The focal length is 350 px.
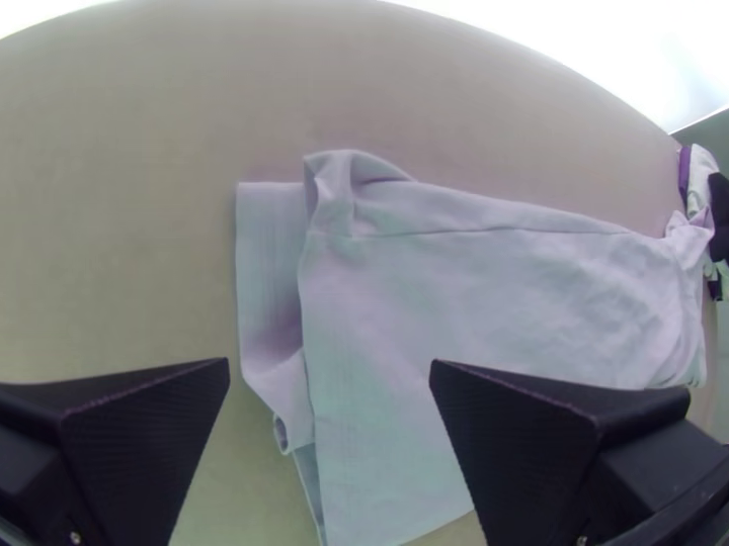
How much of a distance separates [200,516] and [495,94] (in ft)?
1.118

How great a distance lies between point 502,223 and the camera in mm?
195

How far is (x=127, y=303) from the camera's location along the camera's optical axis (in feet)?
0.429

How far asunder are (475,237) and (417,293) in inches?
1.88

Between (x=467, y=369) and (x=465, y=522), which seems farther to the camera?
(x=465, y=522)

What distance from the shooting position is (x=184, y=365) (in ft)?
0.266

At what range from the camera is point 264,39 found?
0.175 metres

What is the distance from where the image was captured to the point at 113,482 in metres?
0.043

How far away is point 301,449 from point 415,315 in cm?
8.4

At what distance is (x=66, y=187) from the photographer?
0.123m

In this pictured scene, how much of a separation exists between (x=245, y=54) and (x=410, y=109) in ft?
0.353

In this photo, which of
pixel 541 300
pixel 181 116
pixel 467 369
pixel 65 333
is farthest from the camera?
pixel 541 300

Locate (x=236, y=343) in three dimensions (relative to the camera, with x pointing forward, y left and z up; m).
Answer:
(0.148, 0.057, -0.032)

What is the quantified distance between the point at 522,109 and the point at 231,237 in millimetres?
252

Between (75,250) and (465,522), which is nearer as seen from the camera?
(75,250)

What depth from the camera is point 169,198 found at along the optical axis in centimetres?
14.4

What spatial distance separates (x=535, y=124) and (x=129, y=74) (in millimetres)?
301

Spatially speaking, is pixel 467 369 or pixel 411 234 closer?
pixel 467 369

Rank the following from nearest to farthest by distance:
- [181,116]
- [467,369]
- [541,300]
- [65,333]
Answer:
[467,369]
[65,333]
[181,116]
[541,300]

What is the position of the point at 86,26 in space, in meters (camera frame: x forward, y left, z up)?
(0.130, 0.178, 0.169)

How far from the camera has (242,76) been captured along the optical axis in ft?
0.546

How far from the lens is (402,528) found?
0.155 metres

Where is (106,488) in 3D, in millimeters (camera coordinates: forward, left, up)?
(41, 45, -39)
